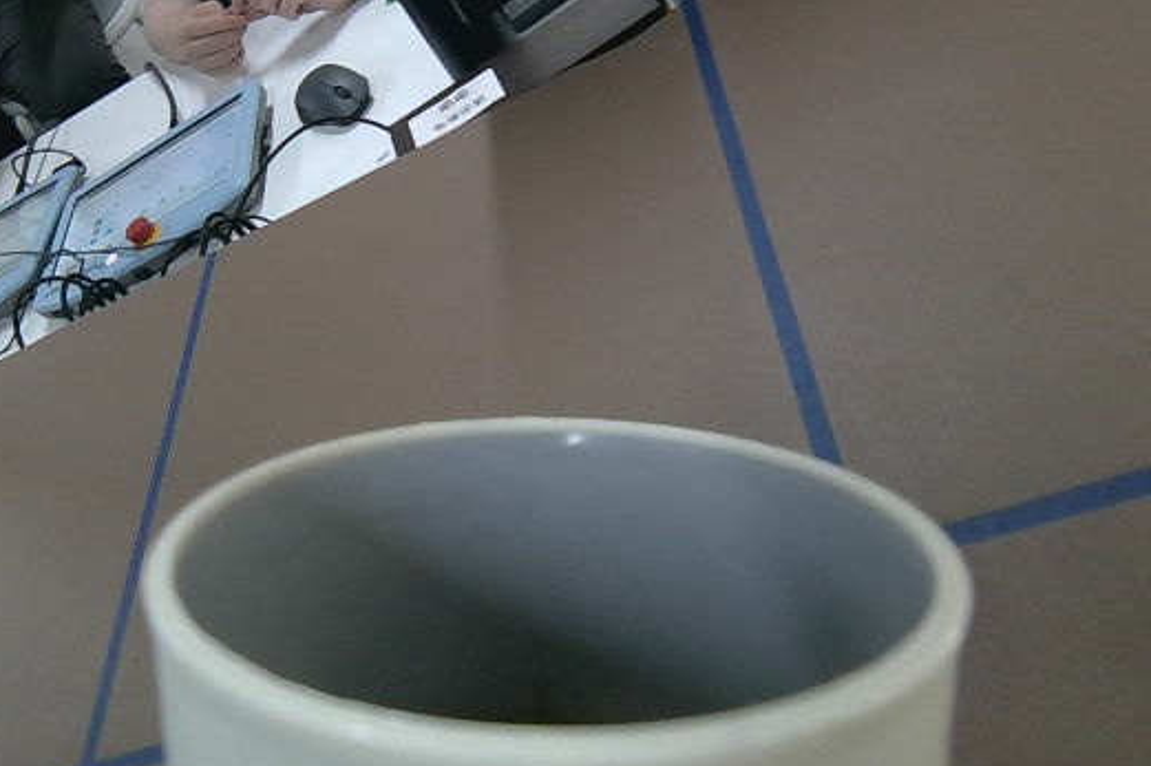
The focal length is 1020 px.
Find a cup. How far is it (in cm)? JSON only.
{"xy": [500, 641], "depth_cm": 15.2}
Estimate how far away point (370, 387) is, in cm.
59.7
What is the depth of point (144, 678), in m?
0.55
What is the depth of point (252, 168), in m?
1.04
